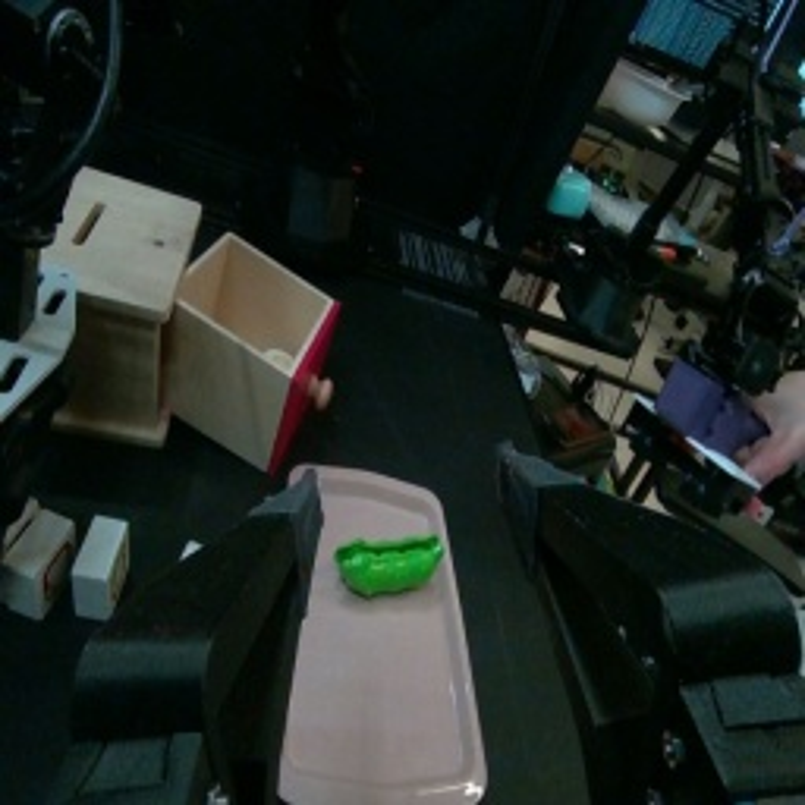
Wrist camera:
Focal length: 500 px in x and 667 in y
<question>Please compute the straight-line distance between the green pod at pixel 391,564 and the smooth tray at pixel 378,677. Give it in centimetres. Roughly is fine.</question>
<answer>6</answer>
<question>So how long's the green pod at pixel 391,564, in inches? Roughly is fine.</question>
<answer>3</answer>
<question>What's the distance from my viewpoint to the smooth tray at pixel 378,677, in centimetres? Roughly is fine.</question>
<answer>36</answer>
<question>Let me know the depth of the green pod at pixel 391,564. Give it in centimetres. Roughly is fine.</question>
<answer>39</answer>
